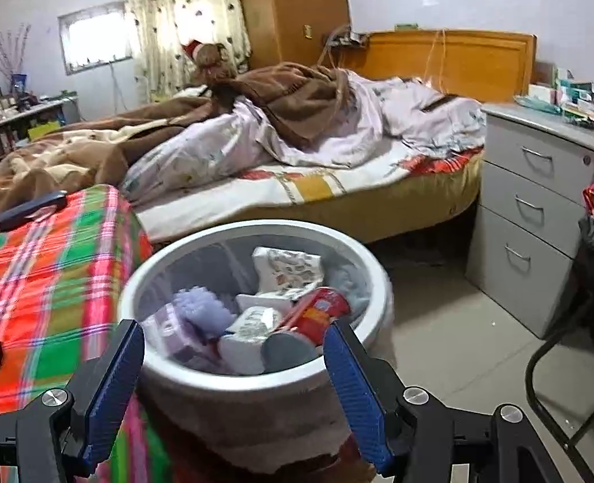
For the log: distance between the point at x=40, y=228 and the point at x=306, y=91?
Options: 20.3 centimeters | 92.8 centimeters | 198.3 centimeters | 43.4 centimeters
Answer: 92.8 centimeters
How far into the scene is the point at x=69, y=309, counting from the camera?
Options: 7.4 centimeters | 28.6 centimeters | 14.6 centimeters
Answer: 28.6 centimeters
Where along the depth axis is the point at x=152, y=227, counting from the camera?
Options: 71.8 centimeters | 231.2 centimeters | 128.8 centimeters
Answer: 71.8 centimeters
The point at x=306, y=91 — depth?
Options: 33.0 centimeters | 110.8 centimeters | 60.5 centimeters
Answer: 110.8 centimeters
